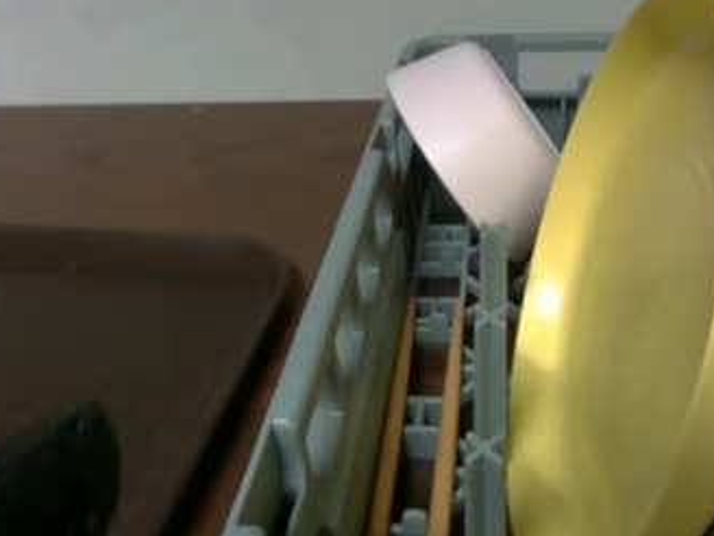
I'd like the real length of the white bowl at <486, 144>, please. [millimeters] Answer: Approximately 94 millimeters
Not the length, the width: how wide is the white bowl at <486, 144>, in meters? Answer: Approximately 0.051 meters
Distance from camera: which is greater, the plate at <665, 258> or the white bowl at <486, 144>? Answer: The white bowl
